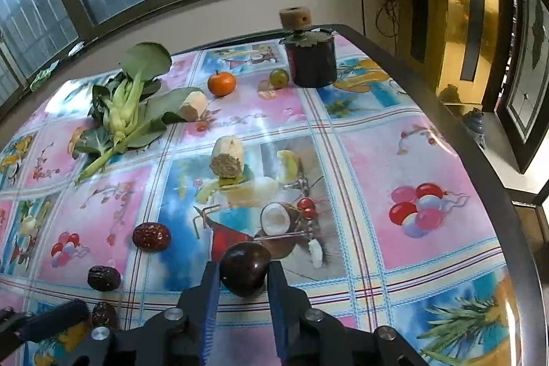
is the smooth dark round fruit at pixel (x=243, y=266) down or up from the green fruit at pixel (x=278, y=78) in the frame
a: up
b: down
b

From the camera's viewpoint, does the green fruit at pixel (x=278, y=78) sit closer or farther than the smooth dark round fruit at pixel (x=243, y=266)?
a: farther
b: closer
a

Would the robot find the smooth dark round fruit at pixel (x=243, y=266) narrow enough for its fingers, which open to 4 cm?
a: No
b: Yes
b

